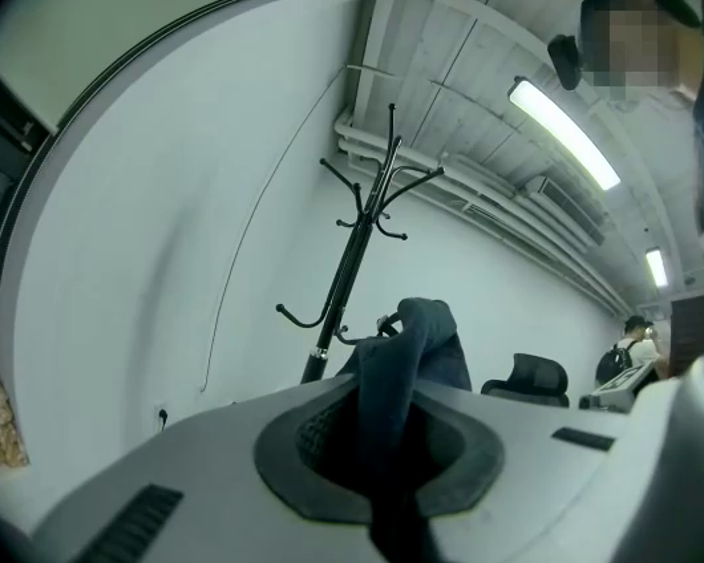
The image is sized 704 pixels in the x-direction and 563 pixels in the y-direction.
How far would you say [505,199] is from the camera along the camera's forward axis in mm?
1540

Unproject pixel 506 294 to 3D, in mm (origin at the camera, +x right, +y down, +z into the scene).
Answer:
(1753, 160, 1910)

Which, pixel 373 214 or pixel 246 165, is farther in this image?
pixel 246 165

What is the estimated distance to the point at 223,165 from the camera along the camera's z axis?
62.4 centimetres

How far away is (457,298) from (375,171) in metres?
1.536

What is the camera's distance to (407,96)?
4.185 ft

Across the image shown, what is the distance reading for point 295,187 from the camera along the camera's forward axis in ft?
4.499

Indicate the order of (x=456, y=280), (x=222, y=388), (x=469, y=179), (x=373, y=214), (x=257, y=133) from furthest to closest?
(x=456, y=280)
(x=469, y=179)
(x=222, y=388)
(x=257, y=133)
(x=373, y=214)

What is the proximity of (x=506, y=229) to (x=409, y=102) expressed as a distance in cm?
178.4

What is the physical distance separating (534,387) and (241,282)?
164.3cm

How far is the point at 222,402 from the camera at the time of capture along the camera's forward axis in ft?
4.089

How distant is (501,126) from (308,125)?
1573 mm

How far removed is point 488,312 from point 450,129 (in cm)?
187.8

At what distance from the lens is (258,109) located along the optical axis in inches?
24.44

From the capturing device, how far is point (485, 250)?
1.953 meters

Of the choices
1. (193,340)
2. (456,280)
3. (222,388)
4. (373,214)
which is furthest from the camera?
(456,280)

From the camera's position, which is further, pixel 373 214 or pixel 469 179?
pixel 469 179

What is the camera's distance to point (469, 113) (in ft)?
3.918

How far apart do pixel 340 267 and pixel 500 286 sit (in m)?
2.181

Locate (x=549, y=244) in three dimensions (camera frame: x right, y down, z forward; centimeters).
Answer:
(236.0, -42.2, 174.8)

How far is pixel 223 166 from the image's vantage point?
629 millimetres

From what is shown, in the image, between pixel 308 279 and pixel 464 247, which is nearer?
pixel 308 279

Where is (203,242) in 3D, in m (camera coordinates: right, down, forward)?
(-0.594, -0.151, 0.704)
